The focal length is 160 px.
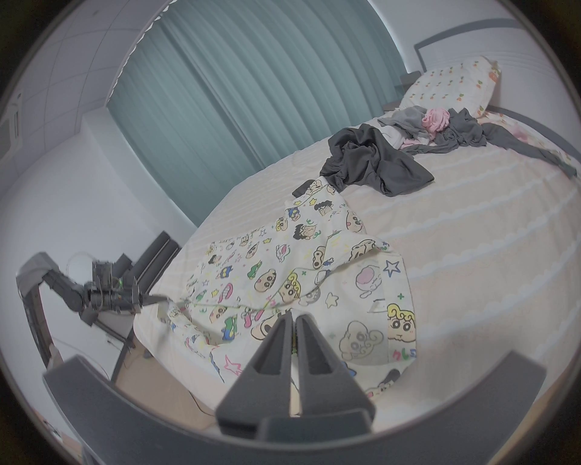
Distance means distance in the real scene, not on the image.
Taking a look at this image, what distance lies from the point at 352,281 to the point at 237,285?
0.244m

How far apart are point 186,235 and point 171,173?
1001mm

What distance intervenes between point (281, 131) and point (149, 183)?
2.140 m

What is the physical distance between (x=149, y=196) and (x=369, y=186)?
108.47 inches

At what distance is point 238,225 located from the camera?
626mm

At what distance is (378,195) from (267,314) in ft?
1.055

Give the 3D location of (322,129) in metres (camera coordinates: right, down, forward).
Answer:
(0.296, -0.952, 1.272)

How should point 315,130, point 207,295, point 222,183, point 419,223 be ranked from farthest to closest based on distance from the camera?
point 222,183 → point 315,130 → point 207,295 → point 419,223

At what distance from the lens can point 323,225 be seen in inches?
12.10

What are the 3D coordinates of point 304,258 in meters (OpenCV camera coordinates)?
(0.026, 0.046, 0.278)

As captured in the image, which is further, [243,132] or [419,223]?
[243,132]

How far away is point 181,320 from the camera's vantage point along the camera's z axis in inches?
11.58

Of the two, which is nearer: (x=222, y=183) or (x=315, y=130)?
(x=315, y=130)

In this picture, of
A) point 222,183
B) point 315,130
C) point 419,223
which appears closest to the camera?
point 419,223

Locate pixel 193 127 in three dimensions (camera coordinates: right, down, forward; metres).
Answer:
(-1.082, -1.184, 1.373)

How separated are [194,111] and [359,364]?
6.992 feet

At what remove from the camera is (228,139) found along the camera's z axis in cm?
145.0

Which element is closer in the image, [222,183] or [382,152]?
[382,152]

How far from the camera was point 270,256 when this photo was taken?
0.341m

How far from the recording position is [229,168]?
1.674m

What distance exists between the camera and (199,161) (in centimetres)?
165.3

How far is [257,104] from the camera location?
3.911 ft

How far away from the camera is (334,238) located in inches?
10.13
